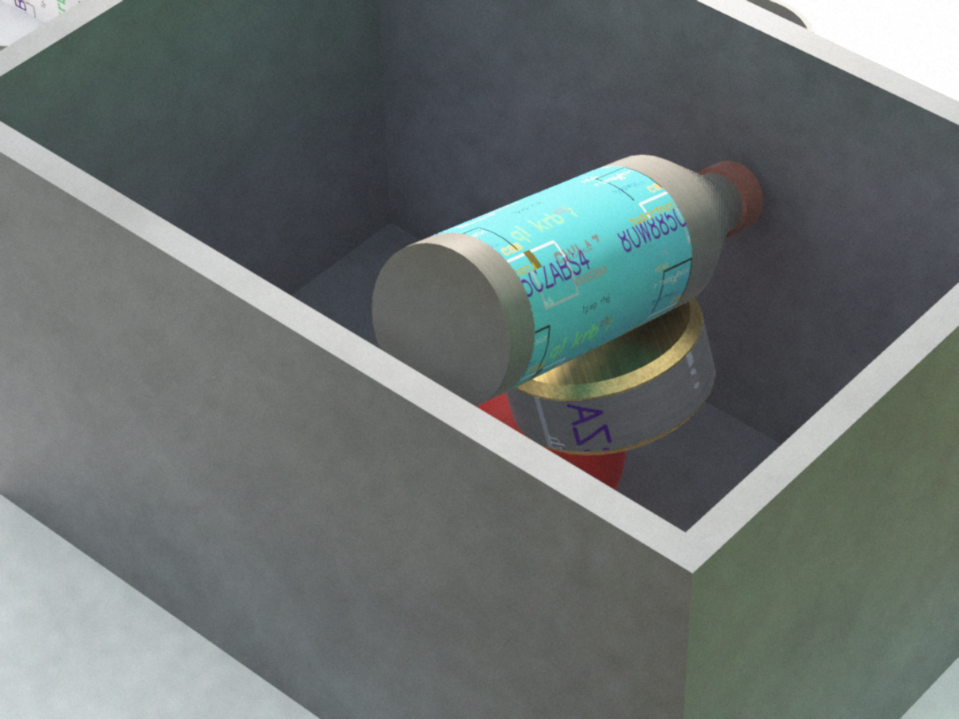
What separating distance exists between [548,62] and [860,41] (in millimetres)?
314

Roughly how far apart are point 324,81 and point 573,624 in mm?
384

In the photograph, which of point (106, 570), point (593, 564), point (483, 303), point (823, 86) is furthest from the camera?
point (106, 570)

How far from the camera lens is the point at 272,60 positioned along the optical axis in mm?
1168

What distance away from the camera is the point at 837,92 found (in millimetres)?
1041

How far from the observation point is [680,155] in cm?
112.6

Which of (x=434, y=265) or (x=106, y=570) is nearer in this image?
(x=434, y=265)

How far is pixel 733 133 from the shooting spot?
1096 millimetres

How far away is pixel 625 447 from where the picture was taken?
1.04 meters

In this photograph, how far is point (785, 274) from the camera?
3.681ft

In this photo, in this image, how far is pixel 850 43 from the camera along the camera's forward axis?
1.41 metres

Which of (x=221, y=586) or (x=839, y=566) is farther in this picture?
(x=221, y=586)

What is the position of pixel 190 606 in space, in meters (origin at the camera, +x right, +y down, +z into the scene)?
(-0.121, 0.104, 1.106)

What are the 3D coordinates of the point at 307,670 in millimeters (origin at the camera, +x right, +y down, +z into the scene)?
(-70, 126, 1065)

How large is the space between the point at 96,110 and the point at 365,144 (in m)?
0.20

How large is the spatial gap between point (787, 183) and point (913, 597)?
18.4 centimetres

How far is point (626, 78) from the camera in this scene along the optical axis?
1.12 m

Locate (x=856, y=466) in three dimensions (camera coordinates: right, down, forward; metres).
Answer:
(0.130, 0.037, 0.910)

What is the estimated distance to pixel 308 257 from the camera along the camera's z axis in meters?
1.26

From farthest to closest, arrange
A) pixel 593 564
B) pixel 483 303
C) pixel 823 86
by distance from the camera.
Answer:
pixel 823 86 → pixel 483 303 → pixel 593 564

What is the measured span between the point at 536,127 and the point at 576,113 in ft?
0.10

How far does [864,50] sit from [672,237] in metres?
0.43
